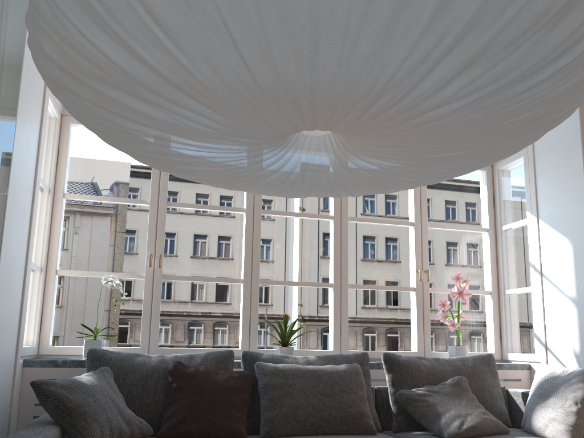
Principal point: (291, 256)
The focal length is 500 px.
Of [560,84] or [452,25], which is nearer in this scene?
[452,25]

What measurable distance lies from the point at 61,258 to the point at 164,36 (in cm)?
6205

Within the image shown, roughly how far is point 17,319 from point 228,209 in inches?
62.1

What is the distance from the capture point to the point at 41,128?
3.00 metres

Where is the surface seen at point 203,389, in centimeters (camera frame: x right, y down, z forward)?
(-47, 71, 269)

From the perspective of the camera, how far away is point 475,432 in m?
2.73

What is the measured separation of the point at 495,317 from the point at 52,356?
3338 mm

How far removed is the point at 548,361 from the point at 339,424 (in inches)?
70.8

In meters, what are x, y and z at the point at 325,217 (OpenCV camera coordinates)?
(0.26, -0.31, 3.91)

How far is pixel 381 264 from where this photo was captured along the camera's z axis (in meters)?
53.4

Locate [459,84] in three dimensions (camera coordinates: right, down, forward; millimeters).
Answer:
(347, -355, 1041)

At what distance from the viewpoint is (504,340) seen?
407 cm

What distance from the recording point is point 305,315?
2138 inches

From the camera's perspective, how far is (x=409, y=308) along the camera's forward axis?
51887mm

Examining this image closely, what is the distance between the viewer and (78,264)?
5740 cm

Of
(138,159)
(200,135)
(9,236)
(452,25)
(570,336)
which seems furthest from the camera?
(570,336)

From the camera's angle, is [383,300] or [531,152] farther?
[383,300]

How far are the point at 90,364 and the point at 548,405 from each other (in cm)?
254

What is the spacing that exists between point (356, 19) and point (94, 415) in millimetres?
2083

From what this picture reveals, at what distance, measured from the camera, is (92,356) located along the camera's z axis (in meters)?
2.79

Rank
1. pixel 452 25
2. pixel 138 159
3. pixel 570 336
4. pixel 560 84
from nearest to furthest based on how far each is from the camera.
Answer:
pixel 452 25 → pixel 560 84 → pixel 138 159 → pixel 570 336

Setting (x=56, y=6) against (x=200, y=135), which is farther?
(x=200, y=135)

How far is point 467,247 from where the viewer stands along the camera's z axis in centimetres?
5141
